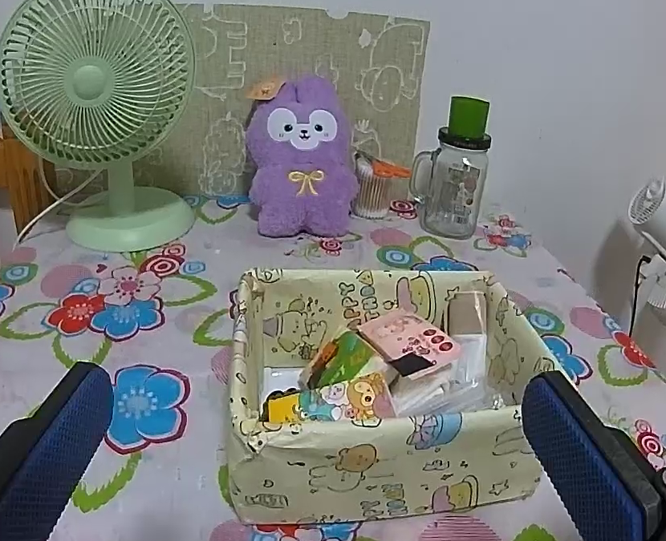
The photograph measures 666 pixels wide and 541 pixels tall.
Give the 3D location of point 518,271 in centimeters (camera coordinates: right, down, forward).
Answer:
(23.2, 0.4, 58.8)

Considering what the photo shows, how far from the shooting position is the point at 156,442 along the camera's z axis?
0.319 meters

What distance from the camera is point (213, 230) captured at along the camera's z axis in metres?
0.619

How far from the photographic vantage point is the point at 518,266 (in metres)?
0.597

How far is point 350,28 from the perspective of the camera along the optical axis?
2.075 feet

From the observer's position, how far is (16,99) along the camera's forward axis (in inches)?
15.98

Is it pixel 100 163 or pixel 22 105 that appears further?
pixel 100 163

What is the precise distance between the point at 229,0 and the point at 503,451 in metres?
0.619

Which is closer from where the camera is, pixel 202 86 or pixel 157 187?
pixel 202 86

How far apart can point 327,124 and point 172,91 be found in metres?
0.222

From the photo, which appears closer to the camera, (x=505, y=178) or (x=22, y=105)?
(x=22, y=105)

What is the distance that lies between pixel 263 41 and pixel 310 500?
0.584m

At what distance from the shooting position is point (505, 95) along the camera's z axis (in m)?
0.713

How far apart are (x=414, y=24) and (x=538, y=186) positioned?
356mm

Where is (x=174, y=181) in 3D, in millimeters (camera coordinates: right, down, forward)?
(-236, -131, 703)

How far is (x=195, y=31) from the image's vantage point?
0.600 m

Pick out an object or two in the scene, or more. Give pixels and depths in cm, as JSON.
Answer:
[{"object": "purple plush toy", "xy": [302, 166], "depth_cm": 59.5}, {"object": "green cap", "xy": [469, 118], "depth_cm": 58.6}, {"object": "yellow cartoon-print fabric box", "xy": [383, 454], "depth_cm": 23.4}, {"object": "green desk fan", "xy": [97, 114], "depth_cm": 42.6}, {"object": "cotton-swab holder", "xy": [375, 186], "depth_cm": 66.4}]

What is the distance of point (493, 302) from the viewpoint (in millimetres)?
357
